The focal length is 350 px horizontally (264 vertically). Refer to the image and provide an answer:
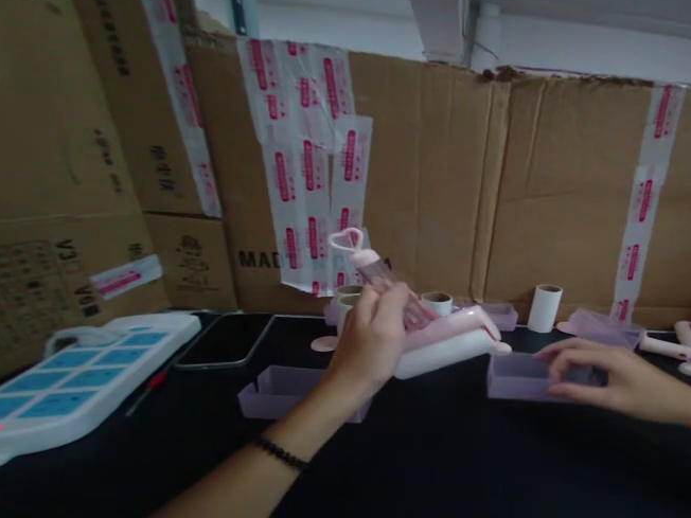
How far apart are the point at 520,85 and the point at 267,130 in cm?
33.9

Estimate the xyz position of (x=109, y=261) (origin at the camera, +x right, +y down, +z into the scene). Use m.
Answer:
(-0.289, 0.010, 0.621)

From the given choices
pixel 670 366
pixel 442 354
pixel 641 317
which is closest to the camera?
pixel 442 354

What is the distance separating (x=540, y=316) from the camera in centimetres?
50.0

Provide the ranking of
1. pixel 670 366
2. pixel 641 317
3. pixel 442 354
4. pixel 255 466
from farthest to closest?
pixel 641 317 → pixel 670 366 → pixel 442 354 → pixel 255 466

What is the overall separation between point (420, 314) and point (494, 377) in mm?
119

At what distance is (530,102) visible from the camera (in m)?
0.426

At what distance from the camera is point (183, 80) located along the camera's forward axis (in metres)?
0.536

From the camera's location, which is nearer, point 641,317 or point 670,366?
point 670,366

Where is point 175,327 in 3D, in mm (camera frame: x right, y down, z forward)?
(-205, 123, 569)

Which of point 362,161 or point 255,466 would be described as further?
point 362,161

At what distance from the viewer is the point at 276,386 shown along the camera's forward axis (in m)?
0.408

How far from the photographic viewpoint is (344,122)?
504 millimetres

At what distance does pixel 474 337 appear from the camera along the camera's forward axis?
0.283 metres

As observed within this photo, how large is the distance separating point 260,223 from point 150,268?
186mm

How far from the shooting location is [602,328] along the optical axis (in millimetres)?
446

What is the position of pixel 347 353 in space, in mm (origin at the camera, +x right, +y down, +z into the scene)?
(2, 94, 274)

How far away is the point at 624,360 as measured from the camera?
234 mm

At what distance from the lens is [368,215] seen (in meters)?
0.546

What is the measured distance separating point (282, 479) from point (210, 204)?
471 millimetres

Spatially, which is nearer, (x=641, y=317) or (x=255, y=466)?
(x=255, y=466)

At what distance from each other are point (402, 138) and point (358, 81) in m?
0.096

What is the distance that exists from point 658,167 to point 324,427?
591 mm
